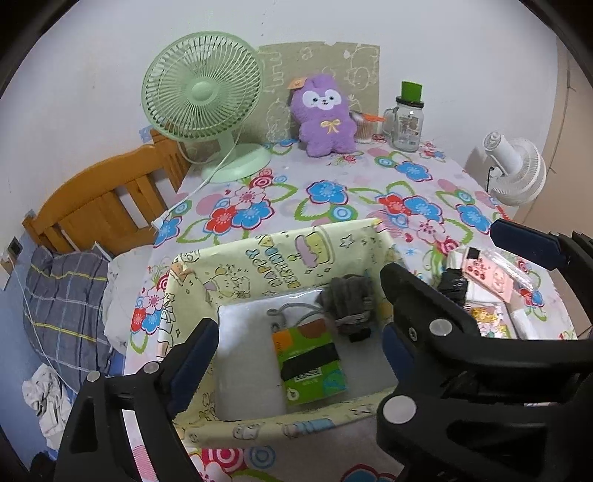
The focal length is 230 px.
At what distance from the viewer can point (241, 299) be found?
0.801ft

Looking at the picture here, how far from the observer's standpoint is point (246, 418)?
176 mm

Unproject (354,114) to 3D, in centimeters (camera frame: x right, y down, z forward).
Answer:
(14.8, -38.5, 50.5)

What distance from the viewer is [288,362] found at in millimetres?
189

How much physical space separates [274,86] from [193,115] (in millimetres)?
280

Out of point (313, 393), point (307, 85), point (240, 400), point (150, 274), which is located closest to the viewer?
point (313, 393)

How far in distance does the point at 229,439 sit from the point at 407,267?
17.1cm

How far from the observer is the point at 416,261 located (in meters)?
0.283

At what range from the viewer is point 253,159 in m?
0.473

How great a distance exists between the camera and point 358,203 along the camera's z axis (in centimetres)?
37.0

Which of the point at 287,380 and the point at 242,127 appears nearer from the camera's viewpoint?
the point at 287,380

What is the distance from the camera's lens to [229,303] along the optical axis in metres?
0.248

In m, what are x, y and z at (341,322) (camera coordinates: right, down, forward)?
(0.039, 0.057, 0.201)

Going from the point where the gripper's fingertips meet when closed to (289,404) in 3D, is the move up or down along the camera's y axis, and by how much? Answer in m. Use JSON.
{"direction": "down", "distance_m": 0.089}

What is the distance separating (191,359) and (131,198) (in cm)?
76.6

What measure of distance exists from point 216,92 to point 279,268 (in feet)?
1.014

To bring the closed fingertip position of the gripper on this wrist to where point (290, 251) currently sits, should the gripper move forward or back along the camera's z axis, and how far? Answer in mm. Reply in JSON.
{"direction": "forward", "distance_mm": 75}

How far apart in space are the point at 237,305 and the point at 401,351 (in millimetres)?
212

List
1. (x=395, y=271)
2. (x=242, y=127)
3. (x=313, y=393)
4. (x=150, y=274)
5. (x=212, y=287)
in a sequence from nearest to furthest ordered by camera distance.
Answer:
(x=395, y=271) → (x=313, y=393) → (x=212, y=287) → (x=150, y=274) → (x=242, y=127)

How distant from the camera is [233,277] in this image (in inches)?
8.56

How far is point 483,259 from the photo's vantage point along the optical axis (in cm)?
22.9

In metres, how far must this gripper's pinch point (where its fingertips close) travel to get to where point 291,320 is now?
0.112

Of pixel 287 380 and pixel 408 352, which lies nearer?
pixel 408 352

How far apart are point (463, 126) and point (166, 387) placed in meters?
0.972

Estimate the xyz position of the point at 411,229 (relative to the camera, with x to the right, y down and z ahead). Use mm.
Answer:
(176, -46, 322)

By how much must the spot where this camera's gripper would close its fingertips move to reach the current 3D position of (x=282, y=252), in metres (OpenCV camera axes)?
(-0.014, -0.041, 0.076)

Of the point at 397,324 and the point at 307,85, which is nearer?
the point at 397,324
